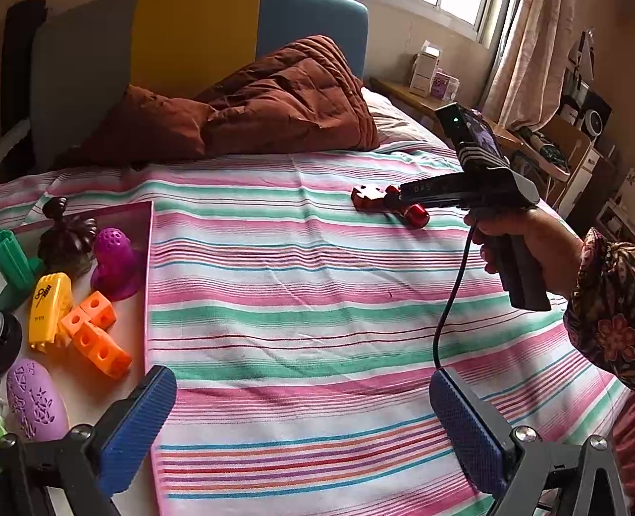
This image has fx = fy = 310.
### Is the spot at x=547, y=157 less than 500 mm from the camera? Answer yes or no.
no

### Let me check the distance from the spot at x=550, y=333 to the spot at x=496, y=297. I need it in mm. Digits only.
90

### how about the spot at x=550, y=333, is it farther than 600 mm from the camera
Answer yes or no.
no

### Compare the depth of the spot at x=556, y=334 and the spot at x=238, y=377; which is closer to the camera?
spot at x=238, y=377

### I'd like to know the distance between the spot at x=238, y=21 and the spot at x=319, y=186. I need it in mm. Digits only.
714

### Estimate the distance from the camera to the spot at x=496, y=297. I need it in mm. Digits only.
305

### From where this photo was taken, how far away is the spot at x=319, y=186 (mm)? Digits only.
390

